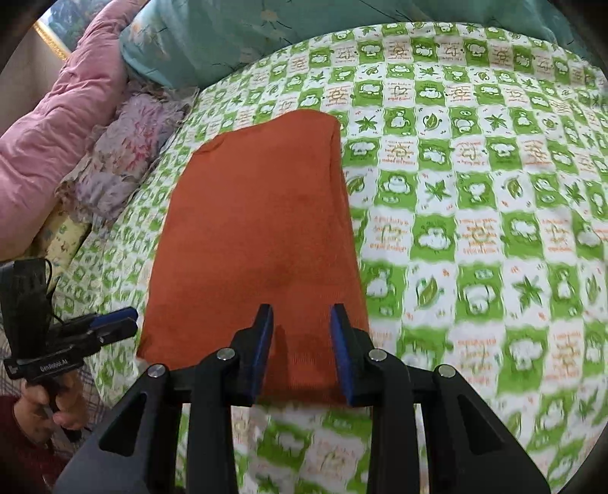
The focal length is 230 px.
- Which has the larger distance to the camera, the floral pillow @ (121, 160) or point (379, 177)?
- the floral pillow @ (121, 160)
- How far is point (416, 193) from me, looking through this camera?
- 7.7 inches
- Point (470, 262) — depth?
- 5.7 inches
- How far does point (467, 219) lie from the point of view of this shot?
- 6.3 inches
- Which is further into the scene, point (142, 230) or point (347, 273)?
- point (142, 230)
